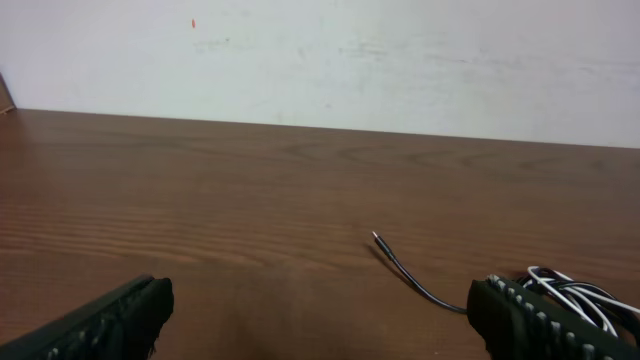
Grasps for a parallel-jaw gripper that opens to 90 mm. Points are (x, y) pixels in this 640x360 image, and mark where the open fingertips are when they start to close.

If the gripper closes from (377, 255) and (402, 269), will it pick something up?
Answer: No

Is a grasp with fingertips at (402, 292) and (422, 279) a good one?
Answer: No

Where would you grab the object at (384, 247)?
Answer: [[379, 267], [399, 256]]

